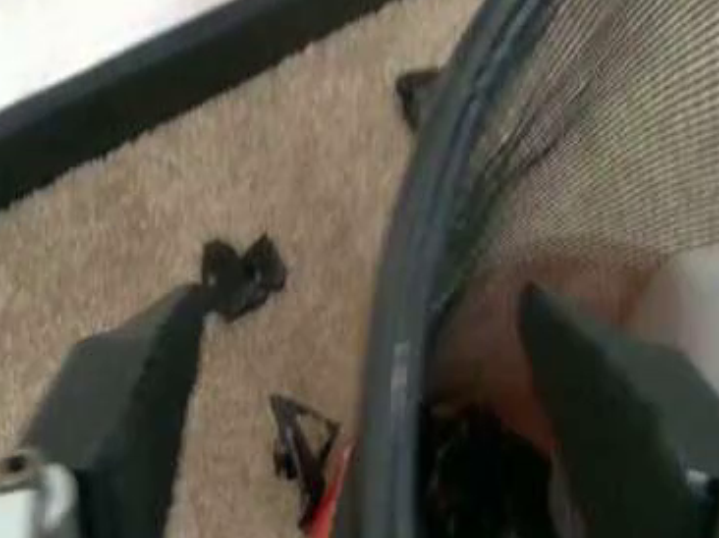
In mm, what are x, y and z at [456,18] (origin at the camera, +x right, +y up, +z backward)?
(67, 132, -470)

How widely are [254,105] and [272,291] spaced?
0.096 metres

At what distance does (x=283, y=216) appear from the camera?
386 millimetres

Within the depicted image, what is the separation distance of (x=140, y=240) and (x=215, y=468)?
107mm

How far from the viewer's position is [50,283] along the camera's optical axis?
33.4 cm

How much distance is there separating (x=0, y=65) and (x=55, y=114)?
0.039m

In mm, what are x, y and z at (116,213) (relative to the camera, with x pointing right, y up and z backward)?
(-139, 24, -357)

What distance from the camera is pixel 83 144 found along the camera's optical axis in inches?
13.67

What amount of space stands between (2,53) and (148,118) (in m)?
0.096

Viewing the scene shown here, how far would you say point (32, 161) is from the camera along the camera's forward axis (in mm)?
333

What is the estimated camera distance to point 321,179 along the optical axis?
0.402 metres

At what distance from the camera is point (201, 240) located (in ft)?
1.205

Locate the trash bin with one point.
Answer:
[606, 150]

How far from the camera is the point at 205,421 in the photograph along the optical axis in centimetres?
33.4

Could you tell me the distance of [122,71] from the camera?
0.333 metres
